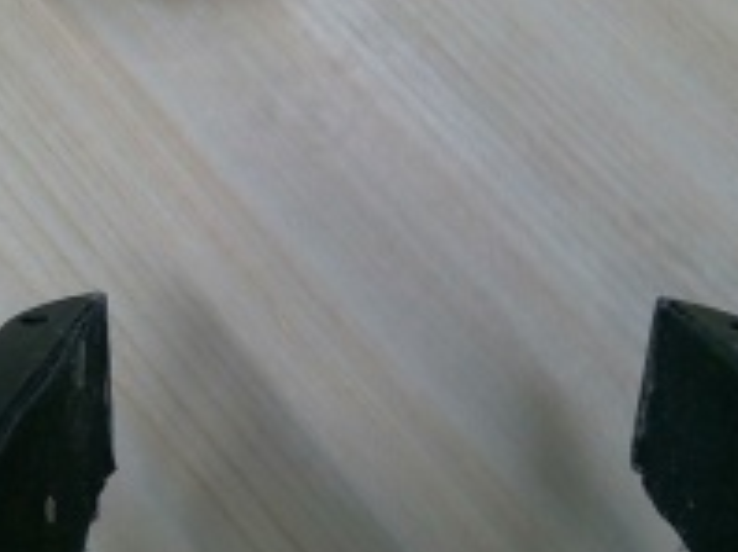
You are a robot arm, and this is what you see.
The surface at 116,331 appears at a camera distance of 12.5 cm.
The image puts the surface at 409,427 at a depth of 12.4 cm.
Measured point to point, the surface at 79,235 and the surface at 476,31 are 7.5 cm apart.
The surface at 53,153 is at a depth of 12.9 cm.
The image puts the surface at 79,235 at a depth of 12.7 cm.
